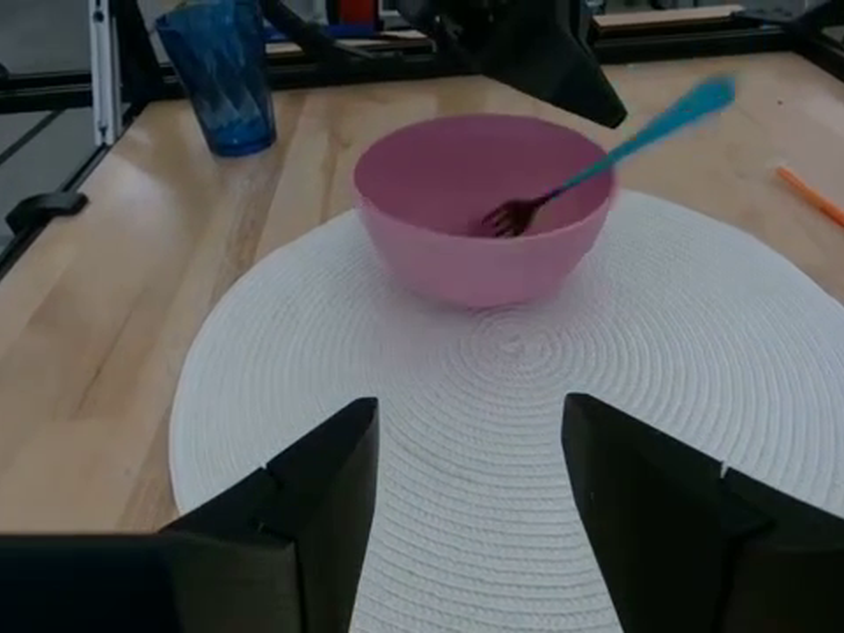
Prompt: Tell me how much farther the gripper must advance to line up with the teal-handled fork at (x=605, y=162). Measure in inches.
Response: 8.8 inches

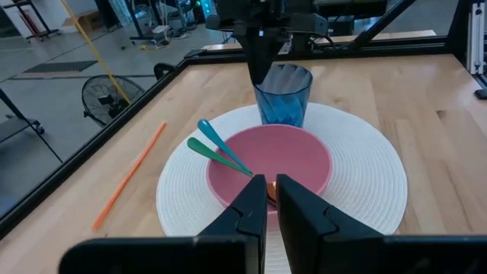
Prompt: Tell me how much farther the gripper must advance to line up with the blue handle at (x=215, y=140). Measure in inches.
Response: 8.4 inches

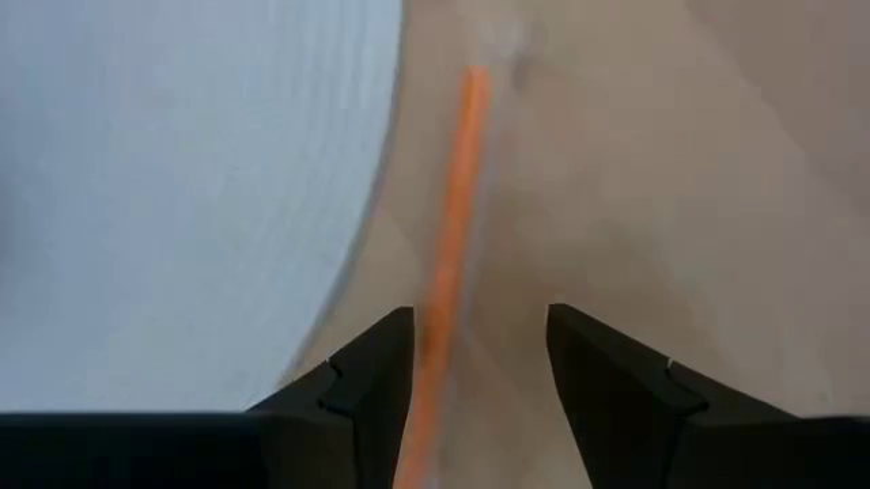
Prompt: Tell me how much farther the gripper must advance to line up with the thin orange utensil at (x=456, y=204). Measure in inches.
Response: 0.9 inches

